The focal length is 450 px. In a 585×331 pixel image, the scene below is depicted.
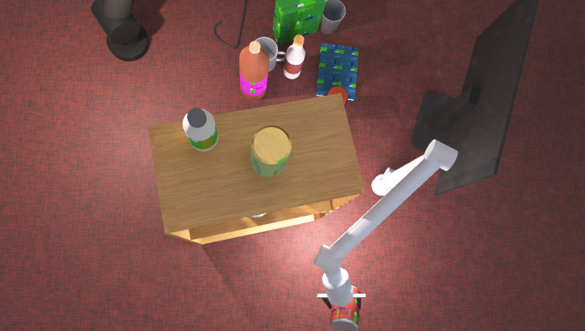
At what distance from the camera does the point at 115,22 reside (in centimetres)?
132.1

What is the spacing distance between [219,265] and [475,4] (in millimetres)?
1325

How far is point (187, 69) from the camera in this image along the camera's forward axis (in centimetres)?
153.5

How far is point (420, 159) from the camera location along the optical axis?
111.6 cm

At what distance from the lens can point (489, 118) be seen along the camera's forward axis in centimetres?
118.3

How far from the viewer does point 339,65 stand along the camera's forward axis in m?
1.575

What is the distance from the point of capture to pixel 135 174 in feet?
4.746

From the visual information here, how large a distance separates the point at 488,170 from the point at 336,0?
78.3 cm

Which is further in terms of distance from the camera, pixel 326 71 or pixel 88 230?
pixel 326 71

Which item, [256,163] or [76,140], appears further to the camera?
[76,140]

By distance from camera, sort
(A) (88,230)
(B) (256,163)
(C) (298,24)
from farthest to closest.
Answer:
(C) (298,24), (A) (88,230), (B) (256,163)

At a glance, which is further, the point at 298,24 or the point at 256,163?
the point at 298,24

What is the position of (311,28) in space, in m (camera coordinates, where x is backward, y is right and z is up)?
(-1.564, 0.066, 0.474)

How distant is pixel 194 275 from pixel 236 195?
0.666m

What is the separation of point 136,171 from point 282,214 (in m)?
0.571

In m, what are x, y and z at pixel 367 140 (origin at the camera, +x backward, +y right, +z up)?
(-1.546, 0.256, 0.086)

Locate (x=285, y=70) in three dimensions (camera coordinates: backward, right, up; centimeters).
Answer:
(-153.2, -2.5, 32.1)

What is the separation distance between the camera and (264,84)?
1.441 m

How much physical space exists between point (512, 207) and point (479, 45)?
0.562 metres

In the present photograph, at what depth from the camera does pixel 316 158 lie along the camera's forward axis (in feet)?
2.832

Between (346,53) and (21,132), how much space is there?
3.609 feet

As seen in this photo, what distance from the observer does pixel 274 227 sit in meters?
1.447

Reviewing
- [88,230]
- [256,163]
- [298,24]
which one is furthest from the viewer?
[298,24]
